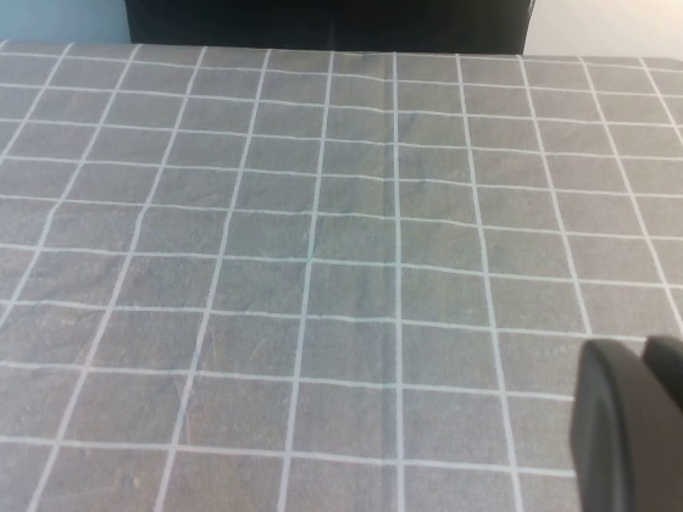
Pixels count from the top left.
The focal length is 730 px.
What is the depth separation between the spot at <205, 395> and the spot at <187, 168>, the farther of the two?
=> 14.0 cm
Based on this photo, what's the distance between the spot at <521, 14> and the spot at <205, 395>?
=> 52.8 cm
I need to know which of the spot at <637, 28> and the spot at <376, 363> is farther from the camera.
=> The spot at <637, 28>
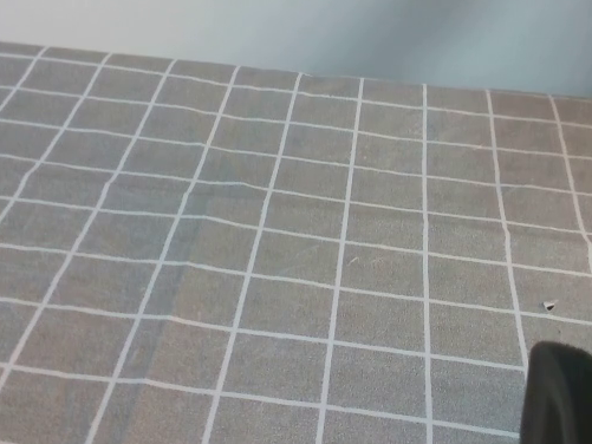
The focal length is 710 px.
What is the depth separation between the spot at <83, 245> and the spot at <455, 117>, the farther of the two?
=> 13.3 cm
Based on this photo, what's the distance between the spot at <238, 130> and the spot at <83, 245>?
=> 15.5 cm
I need to know which of the spot at <516, 252> and the spot at <186, 413> is farther from the camera.
=> The spot at <516, 252>
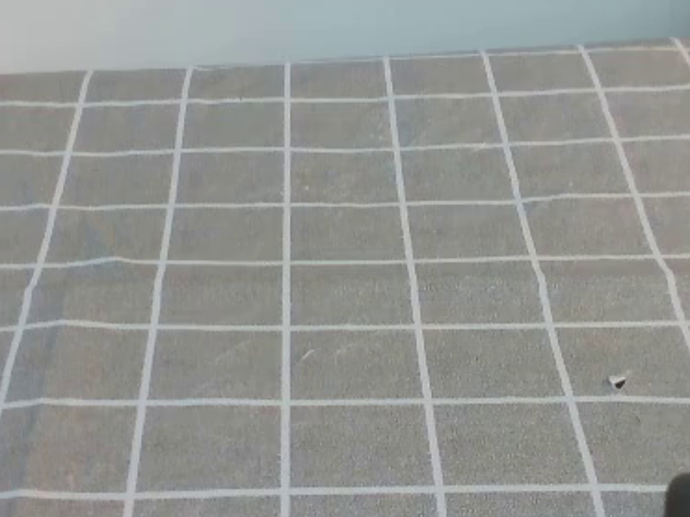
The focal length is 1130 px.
Based on this photo, what's the distance between the spot at <542, 320> and the spot at <417, 324>?
=> 4.8 cm
I need to know which of the spot at <378, 142> and the spot at <417, 324> is farther from the camera.
=> The spot at <378, 142>
